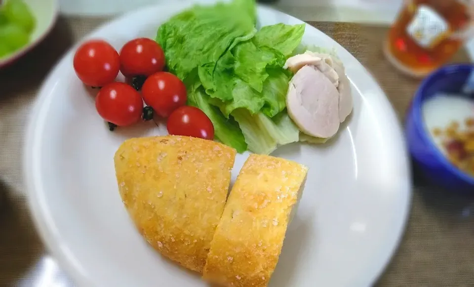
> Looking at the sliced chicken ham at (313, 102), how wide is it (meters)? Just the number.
0.035
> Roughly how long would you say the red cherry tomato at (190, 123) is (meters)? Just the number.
0.030
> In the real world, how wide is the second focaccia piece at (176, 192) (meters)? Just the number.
0.079
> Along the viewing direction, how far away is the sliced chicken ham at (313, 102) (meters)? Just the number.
0.333
